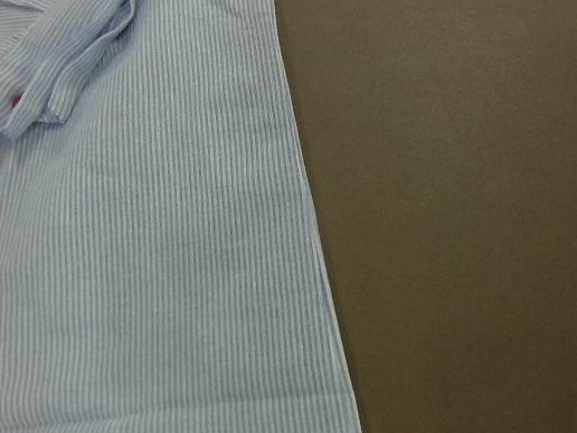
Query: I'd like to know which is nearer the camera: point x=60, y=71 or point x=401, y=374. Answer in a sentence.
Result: Point x=401, y=374 is closest.
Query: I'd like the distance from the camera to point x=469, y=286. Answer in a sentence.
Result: It's roughly 199 millimetres from the lens.
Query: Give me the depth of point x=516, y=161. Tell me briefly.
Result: Roughly 213 millimetres from the viewpoint.
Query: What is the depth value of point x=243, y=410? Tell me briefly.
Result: Maybe 201 millimetres.
